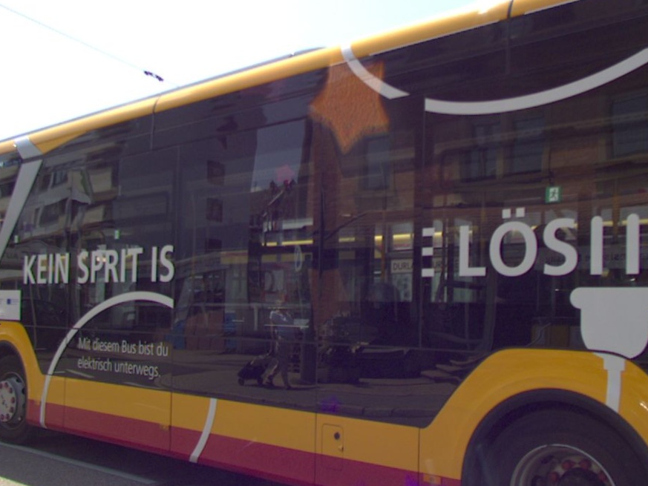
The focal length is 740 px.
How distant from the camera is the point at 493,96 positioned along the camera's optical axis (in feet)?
13.6

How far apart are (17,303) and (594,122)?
19.5 ft

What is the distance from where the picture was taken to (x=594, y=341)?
12.1 ft

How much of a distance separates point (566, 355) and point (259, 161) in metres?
2.81

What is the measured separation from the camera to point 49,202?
283 inches

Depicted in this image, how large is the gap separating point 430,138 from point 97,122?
3.64 m

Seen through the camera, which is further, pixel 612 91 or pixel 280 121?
pixel 280 121

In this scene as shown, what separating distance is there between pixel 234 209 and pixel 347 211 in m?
1.61

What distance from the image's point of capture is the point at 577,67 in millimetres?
3819

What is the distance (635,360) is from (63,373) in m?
5.10

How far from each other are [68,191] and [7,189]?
38.0 inches

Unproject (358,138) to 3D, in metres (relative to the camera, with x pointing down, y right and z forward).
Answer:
(-0.67, 0.23, 4.98)

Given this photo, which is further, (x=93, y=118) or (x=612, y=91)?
(x=93, y=118)

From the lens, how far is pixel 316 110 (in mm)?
5016

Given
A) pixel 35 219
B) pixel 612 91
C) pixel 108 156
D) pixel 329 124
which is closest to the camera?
pixel 612 91

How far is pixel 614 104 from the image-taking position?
12.9ft

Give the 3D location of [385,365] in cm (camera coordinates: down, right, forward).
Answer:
(72, 37, 447)

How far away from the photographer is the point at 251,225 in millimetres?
8829

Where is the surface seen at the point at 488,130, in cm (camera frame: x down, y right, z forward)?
(-63, 95, 439)

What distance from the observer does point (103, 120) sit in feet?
22.0

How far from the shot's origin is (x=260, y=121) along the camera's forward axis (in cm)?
542

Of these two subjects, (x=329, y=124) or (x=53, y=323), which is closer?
(x=329, y=124)

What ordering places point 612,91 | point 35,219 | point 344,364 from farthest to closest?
point 35,219
point 344,364
point 612,91
